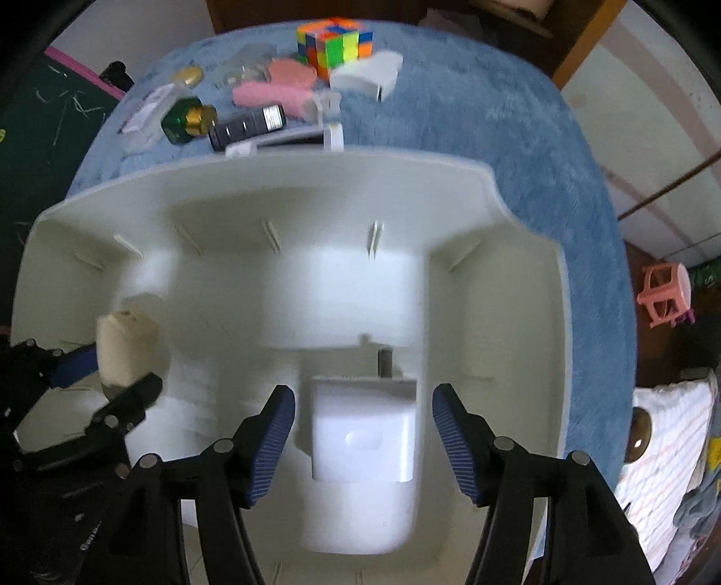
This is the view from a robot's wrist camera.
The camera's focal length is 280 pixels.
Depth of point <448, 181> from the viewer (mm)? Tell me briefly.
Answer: Looking through the camera, point <448, 181> is about 98 millimetres away.
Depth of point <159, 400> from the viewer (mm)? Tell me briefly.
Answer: Looking through the camera, point <159, 400> is about 146 millimetres away.
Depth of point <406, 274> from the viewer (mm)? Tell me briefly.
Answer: Looking through the camera, point <406, 274> is about 168 millimetres away.
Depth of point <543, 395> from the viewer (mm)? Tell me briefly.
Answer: Looking through the camera, point <543, 395> is about 89 millimetres away.
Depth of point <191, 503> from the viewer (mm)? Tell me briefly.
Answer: Looking through the camera, point <191, 503> is about 137 millimetres away.
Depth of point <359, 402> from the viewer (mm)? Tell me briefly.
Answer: Looking through the camera, point <359, 402> is about 127 millimetres away.
